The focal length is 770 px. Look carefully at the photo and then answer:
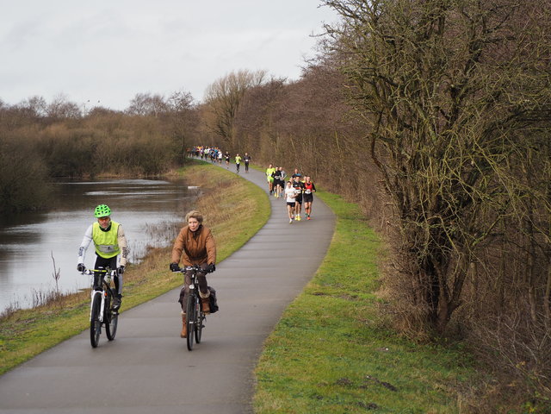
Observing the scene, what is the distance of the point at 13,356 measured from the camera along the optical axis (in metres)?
10.4

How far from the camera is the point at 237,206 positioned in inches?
1722

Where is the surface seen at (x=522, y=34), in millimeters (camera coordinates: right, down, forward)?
(3761, -2632, 11797)

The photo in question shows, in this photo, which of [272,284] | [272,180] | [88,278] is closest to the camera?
[272,284]

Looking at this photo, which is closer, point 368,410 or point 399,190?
point 368,410

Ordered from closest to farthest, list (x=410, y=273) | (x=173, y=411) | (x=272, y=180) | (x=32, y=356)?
(x=173, y=411), (x=32, y=356), (x=410, y=273), (x=272, y=180)

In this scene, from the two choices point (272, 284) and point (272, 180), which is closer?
point (272, 284)

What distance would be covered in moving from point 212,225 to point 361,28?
27.2 meters

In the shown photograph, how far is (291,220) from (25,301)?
40.0ft

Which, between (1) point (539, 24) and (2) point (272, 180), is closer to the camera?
(1) point (539, 24)

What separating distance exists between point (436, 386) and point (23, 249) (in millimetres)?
26914

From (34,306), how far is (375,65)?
12.2 metres

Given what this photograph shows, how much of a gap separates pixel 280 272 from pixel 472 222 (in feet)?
26.1

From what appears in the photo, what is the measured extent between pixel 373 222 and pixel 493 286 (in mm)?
16063

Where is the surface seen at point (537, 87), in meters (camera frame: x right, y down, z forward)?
(3.75, -1.71, 11.07)

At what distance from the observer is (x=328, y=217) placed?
32.8 m

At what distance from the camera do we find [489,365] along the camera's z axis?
11211 mm

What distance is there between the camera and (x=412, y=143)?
38.5 ft

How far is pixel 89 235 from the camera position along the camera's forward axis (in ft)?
35.5

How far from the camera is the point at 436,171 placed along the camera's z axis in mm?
11367

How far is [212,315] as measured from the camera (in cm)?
1338

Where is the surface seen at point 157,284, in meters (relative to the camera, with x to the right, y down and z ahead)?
(-2.98, 1.95, 19.59)

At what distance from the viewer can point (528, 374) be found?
8609mm
